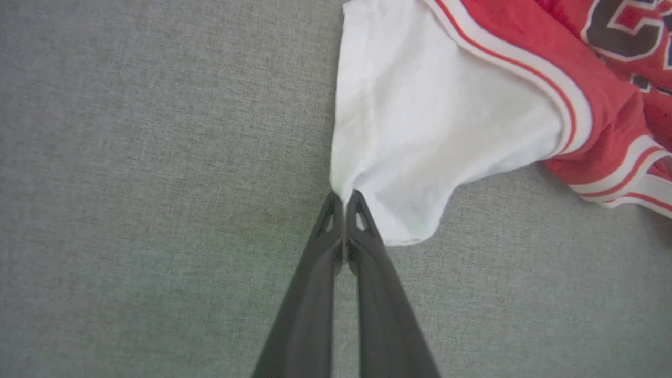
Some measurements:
front-most of the spot at (x=570, y=201), the spot at (x=66, y=168): The spot at (x=66, y=168)
distance from camera to the spot at (x=248, y=167): 118 mm
the spot at (x=424, y=64) depth from viewpoint: 131 mm
range to the spot at (x=595, y=116): 115 mm
measured depth of the spot at (x=133, y=203): 109 mm
distance camera to the spot at (x=508, y=102): 124 mm
